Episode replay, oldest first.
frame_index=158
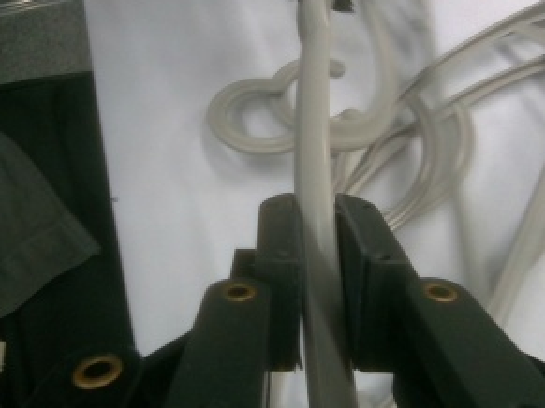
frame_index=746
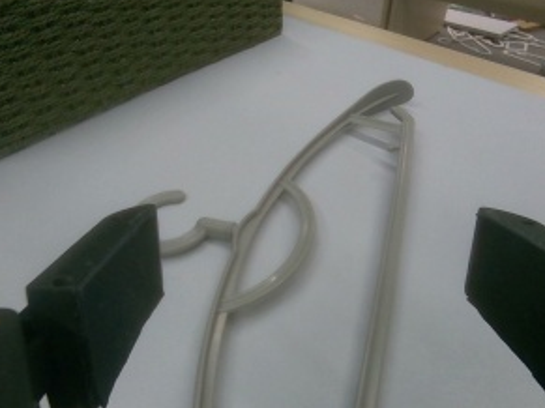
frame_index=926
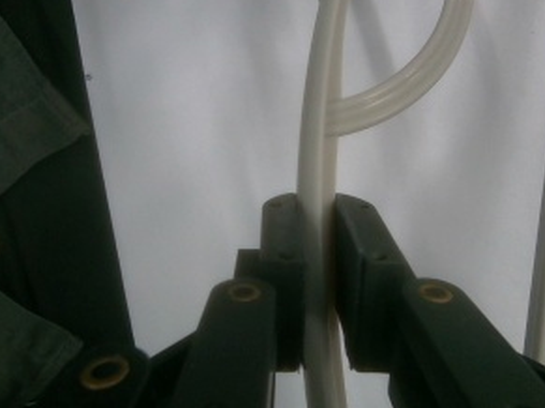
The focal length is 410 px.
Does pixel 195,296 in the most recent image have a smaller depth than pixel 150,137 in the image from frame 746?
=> Yes
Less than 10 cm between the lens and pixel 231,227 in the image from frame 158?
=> No
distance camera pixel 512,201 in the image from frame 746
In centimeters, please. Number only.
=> 30.2
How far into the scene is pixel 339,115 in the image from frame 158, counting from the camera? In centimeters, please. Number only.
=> 25.8
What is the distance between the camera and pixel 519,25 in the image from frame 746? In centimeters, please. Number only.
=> 214.8
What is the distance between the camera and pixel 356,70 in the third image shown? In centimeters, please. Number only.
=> 18.7
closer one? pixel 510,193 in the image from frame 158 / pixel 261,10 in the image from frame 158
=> pixel 510,193 in the image from frame 158
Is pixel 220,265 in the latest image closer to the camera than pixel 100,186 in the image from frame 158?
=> Yes
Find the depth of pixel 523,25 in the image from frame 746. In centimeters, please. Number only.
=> 214.9
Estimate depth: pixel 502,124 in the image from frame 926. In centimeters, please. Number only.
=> 18.2
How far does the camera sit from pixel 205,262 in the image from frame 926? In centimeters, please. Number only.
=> 18.1
